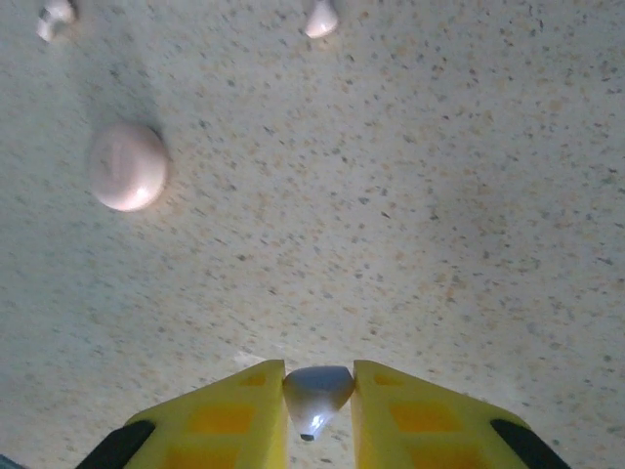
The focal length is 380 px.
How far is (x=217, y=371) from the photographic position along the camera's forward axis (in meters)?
0.210

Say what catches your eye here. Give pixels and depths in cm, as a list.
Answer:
- pale pinkish round case (128, 166): 19.8 cm

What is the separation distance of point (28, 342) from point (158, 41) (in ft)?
0.728

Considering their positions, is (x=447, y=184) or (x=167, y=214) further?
(x=167, y=214)

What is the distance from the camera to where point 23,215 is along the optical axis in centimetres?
26.0

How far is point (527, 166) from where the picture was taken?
0.497 ft

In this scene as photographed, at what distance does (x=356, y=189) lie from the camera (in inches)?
6.96

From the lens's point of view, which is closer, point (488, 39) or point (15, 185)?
point (488, 39)

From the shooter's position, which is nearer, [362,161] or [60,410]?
[362,161]

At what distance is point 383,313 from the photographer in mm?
176

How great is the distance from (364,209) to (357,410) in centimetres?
11.0

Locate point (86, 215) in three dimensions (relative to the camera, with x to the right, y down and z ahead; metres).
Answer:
(-0.143, -0.015, 0.239)

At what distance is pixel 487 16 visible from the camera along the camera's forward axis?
153 mm

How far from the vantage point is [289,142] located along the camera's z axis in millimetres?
187

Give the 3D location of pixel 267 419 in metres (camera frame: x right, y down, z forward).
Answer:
(-0.008, 0.030, 0.064)

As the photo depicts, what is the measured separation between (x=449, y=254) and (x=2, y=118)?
30.4 centimetres

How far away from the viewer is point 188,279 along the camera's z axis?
0.213 m

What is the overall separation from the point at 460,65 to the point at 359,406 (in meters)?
0.144
